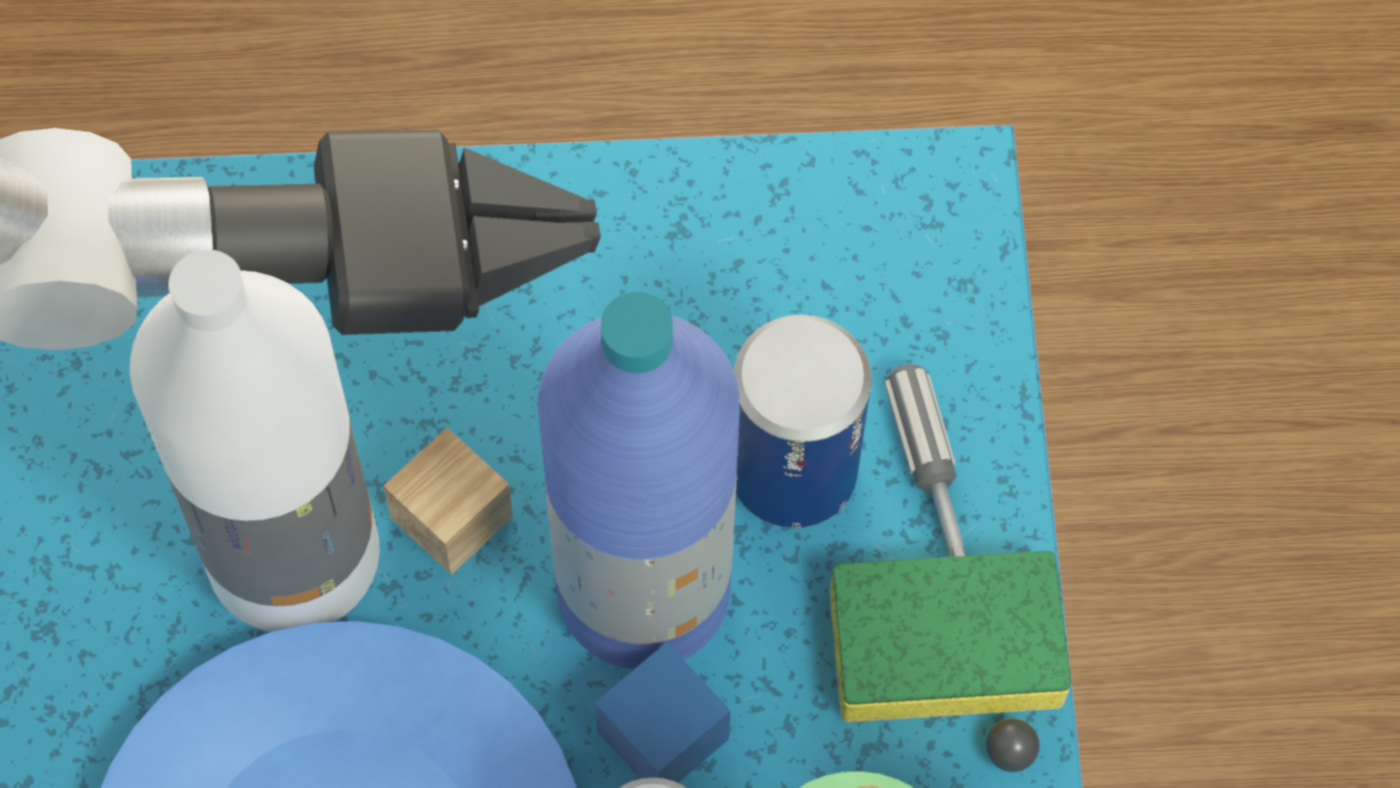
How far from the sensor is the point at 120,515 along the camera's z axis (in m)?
1.529

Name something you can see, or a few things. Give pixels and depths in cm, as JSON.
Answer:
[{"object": "screwdriver", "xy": [925, 443], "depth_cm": 152.4}, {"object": "block", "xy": [449, 500], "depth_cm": 148.6}]

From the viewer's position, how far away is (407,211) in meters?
1.444

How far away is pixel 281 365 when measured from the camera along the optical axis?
4.195 feet

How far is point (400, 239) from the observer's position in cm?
143.6

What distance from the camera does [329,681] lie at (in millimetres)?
1481

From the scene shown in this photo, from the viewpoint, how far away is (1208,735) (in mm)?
2335

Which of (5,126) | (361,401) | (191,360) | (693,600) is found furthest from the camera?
(5,126)

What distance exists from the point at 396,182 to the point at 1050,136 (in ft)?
3.908

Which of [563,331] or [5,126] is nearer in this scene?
[563,331]

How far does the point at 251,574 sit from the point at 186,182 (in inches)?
7.43

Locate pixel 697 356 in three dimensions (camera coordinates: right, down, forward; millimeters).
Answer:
(-1, -16, 1275)

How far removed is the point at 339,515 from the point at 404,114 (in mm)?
1184

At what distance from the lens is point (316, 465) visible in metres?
1.343

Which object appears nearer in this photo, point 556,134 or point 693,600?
point 693,600

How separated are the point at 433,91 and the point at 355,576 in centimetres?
113.5

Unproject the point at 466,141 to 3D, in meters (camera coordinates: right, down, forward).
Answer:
(-0.198, -0.214, 2.542)

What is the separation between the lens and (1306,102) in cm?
256.5
